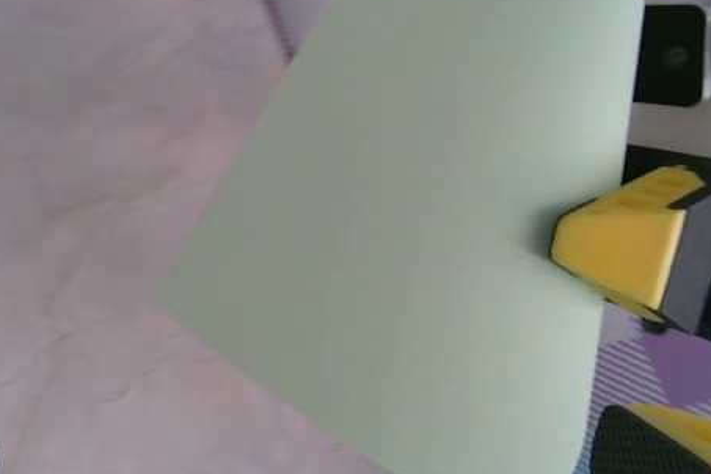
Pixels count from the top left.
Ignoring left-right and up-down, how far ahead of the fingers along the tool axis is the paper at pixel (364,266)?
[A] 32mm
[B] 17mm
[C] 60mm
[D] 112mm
D
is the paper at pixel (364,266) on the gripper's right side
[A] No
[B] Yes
B
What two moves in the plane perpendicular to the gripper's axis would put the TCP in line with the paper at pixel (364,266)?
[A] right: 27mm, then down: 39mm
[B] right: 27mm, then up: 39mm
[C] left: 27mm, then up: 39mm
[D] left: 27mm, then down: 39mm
A
